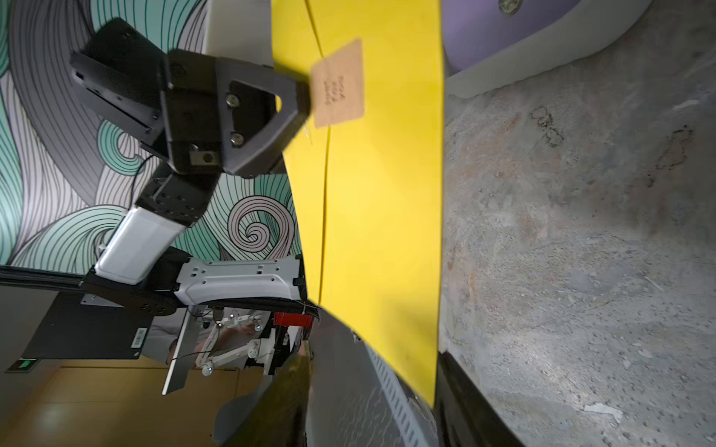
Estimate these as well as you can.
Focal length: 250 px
Measured from the camera, is the spot at pixel (252, 92) farther than the spot at pixel (382, 183)?

yes

Quick sanity check: the spot at pixel (627, 126) more than 400mm out from the camera?

no

What's the camera's distance to the spot at pixel (608, 254)? (Unit: millimeters) A rough figure will do.

about 182mm

Is the distance from the camera to the spot at pixel (593, 146) smaller than the distance from the camera to the spot at pixel (230, 67)?

no

